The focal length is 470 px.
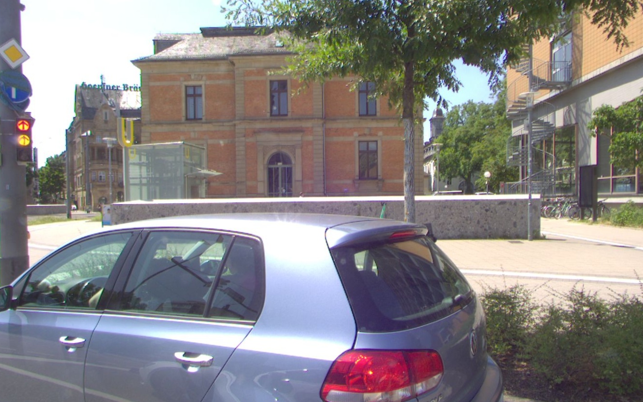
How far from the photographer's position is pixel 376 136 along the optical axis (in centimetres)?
3327

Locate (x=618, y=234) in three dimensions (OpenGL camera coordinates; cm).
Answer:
(1028, -115, -1667)

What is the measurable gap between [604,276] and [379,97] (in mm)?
6033

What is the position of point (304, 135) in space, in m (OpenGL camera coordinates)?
(-1.25, 4.31, -32.61)

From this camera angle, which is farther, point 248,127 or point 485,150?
point 485,150

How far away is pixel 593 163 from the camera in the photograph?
1059 inches

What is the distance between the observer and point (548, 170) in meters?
30.7

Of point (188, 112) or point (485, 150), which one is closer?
point (188, 112)

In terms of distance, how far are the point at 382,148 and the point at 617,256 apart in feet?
75.7

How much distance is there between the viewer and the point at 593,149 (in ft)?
88.3

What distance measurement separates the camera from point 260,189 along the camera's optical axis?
32627mm

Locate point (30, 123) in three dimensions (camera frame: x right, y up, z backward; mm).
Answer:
(-5621, 1439, -8995)

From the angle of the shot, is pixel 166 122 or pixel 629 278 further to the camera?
pixel 166 122

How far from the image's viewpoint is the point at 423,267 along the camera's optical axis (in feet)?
9.15

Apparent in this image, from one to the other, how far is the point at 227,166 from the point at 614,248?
25.8 m

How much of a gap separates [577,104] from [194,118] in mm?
24924

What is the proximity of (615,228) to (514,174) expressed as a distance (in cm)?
2181

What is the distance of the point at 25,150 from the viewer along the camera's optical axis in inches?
350

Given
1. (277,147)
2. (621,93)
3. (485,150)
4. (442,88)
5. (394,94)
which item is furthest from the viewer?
(485,150)

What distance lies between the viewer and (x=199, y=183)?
26046 mm

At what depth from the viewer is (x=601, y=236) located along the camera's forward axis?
649 inches

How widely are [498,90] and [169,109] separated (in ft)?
103

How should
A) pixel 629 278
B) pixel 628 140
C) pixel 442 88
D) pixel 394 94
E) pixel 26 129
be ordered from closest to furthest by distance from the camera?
pixel 442 88, pixel 394 94, pixel 629 278, pixel 26 129, pixel 628 140
